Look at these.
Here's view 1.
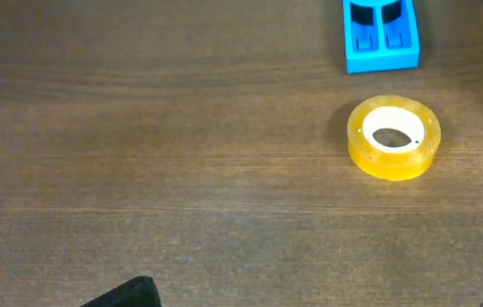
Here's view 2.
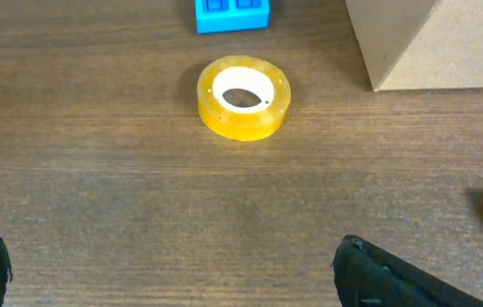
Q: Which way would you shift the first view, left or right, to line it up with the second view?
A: Left.
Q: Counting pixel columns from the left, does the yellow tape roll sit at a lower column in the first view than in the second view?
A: No.
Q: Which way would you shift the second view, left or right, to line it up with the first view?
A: Right.
